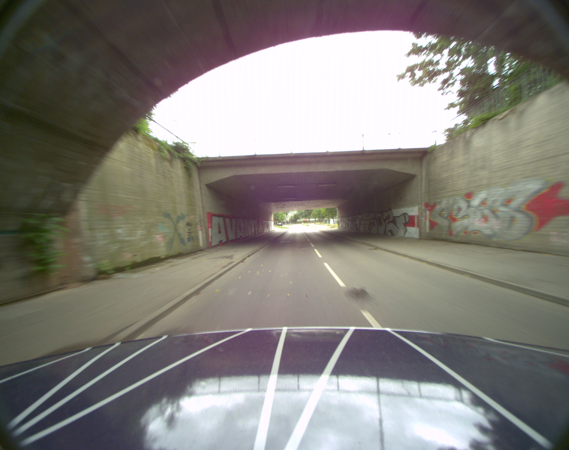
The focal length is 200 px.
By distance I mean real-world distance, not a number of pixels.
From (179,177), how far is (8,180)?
7.52m

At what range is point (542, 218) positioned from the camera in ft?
21.9

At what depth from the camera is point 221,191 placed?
15.4m

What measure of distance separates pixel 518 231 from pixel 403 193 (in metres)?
8.00

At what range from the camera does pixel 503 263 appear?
21.2 feet

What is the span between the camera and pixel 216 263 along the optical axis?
28.7 feet

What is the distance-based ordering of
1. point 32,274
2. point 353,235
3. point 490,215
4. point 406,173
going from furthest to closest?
1. point 353,235
2. point 406,173
3. point 490,215
4. point 32,274

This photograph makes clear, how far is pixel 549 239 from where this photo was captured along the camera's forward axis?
652cm

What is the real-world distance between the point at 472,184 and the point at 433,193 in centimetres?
273

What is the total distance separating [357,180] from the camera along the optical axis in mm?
15657

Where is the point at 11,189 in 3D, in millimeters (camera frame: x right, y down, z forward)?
(-5187, -711, 3774)

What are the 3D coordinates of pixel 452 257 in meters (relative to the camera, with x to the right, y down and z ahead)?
(6.49, 1.19, 7.79)

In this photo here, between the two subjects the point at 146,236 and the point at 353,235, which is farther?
the point at 353,235

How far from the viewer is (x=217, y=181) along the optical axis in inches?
520

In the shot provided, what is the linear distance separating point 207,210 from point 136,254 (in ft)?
20.7

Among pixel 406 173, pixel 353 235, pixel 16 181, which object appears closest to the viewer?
pixel 16 181

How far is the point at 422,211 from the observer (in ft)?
43.0

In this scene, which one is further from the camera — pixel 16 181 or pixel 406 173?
pixel 406 173

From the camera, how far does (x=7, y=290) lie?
406cm

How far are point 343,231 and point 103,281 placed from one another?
1113 inches

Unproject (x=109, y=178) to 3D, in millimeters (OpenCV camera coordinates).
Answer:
(-5978, -1662, 6775)

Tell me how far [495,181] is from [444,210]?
3.04 meters

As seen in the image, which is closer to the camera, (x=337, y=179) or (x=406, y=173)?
(x=406, y=173)
